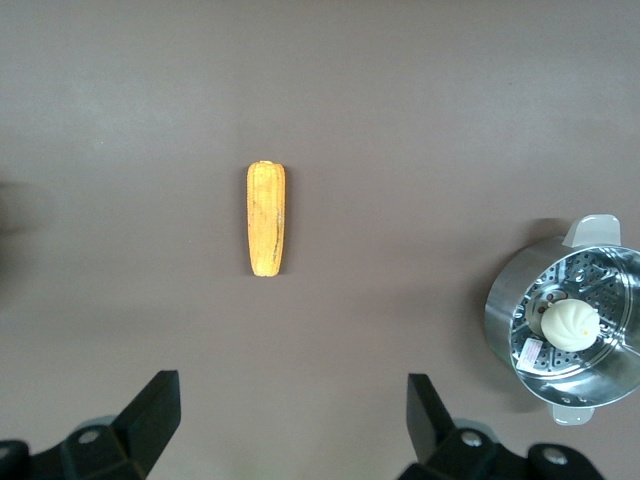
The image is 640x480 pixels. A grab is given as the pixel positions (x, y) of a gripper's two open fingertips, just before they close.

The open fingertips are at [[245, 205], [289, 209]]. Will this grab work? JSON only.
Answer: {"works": true}

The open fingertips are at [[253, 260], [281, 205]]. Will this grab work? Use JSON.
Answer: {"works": false, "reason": "too_narrow"}

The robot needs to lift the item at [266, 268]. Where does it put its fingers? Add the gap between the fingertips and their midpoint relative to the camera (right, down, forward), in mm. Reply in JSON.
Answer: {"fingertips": [[242, 218], [292, 218]], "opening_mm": 69, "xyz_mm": [-75, -32, 535]}

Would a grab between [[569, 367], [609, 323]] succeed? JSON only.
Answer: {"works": false, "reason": "misses"}

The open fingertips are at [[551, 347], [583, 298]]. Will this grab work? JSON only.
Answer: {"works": true}

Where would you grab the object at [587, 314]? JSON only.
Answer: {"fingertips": [[548, 346], [584, 298]]}

